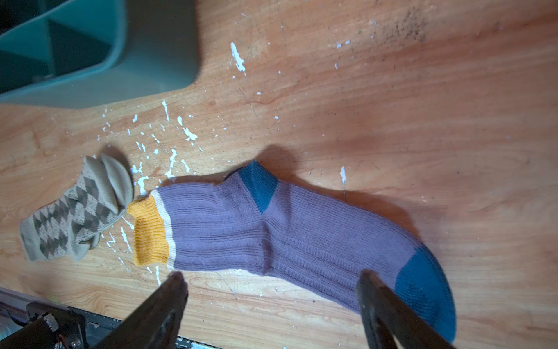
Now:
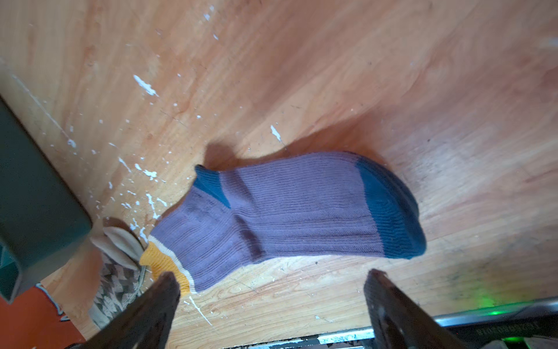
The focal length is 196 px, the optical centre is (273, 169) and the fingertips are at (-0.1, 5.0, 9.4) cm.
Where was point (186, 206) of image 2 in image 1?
[222, 189]
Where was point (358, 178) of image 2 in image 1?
[406, 257]
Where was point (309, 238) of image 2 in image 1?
[326, 279]
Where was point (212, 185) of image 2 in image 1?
[264, 186]
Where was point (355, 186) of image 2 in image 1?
[396, 261]
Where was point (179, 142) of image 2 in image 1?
[241, 126]
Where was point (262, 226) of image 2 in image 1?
[284, 245]
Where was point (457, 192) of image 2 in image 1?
[470, 308]
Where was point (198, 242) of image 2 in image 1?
[206, 224]
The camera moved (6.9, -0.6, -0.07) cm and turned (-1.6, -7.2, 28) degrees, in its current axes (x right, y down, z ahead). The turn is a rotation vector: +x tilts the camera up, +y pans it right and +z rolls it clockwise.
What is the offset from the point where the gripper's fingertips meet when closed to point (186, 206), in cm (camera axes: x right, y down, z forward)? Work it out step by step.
In image 1: (222, 189)
Lens distortion: small
Without the rotation = (222, 189) rotated by (1.6, 7.2, -28) degrees = (260, 199)
Parallax in x = 260 - 186 = 74 px
Pixels from centre = 260 - 273 = -13 px
Depth = (focal length × move right - pixels from centre × move ahead) / parallax = (196 × 6.9 - (-13) × (-0.07)) / 74 = (1352.4 - 0.91) / 74 = 1351.49 / 74 = 18.3 cm
Right of the camera = (x - centre x) × depth / focal length = (186 - 273) × 18.3 / 196 = -8.1 cm
Down from the camera = (y - centre y) × depth / focal length = (206 - 169) × 18.3 / 196 = 3.5 cm
Offset = (right, down, depth) - fingertips = (-8.1, 3.5, 18.3) - (-0.1, 5.0, 9.4) = (-8.0, -1.5, 8.9) cm
Is that point where the fingertips would close? no
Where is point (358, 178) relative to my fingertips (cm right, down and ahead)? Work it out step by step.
In image 1: (406, 257)
Lens distortion: small
Without the rotation = (406, 257) rotated by (1.6, 7.2, -28) degrees = (472, 174)
Parallax in x = 472 - 358 = 114 px
Pixels from centre = 472 - 273 = 199 px
Depth = (focal length × move right - pixels from centre × move ahead) / parallax = (196 × 6.9 - 199 × (-0.07)) / 114 = (1352.4 - (-13.93)) / 114 = 1366.33 / 114 = 12.0 cm
Right of the camera = (x - centre x) × depth / focal length = (358 - 273) × 12.0 / 196 = 5.2 cm
Down from the camera = (y - centre y) × depth / focal length = (178 - 169) × 12.0 / 196 = 0.6 cm
Offset = (right, down, depth) - fingertips = (5.2, 0.6, 12.0) - (-0.1, 5.0, 9.4) = (5.3, -4.4, 2.6) cm
Is that point where the fingertips would close? no
